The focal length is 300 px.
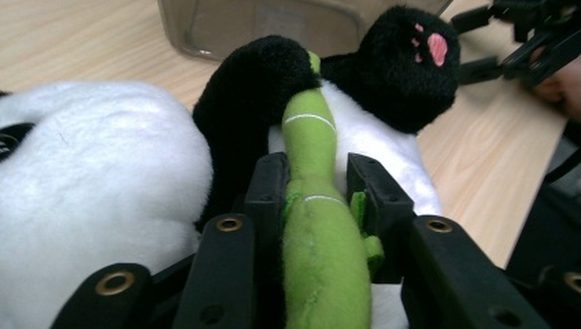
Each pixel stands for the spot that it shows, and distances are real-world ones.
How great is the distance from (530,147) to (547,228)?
8.2 cm

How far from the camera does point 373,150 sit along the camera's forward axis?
0.122 m

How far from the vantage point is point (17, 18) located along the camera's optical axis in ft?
0.740

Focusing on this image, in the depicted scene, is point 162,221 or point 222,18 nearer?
point 162,221

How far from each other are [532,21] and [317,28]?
22.4 cm

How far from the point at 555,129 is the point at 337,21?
0.891 feet

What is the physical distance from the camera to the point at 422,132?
275mm

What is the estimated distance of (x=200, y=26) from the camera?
258 mm

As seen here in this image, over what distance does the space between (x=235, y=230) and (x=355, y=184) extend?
44mm

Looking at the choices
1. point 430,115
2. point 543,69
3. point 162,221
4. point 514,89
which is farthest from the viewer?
point 514,89

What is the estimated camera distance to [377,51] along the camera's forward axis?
0.131 m

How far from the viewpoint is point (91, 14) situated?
0.803 feet

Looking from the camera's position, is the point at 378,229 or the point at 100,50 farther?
the point at 100,50

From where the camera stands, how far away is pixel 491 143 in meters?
0.292

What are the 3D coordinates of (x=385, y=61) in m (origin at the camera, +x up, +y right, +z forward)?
(0.046, 0.042, 0.130)

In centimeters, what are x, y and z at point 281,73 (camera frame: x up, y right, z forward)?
(3.5, -0.3, 11.3)

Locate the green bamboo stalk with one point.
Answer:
[322, 240]

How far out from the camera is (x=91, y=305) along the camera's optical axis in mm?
51
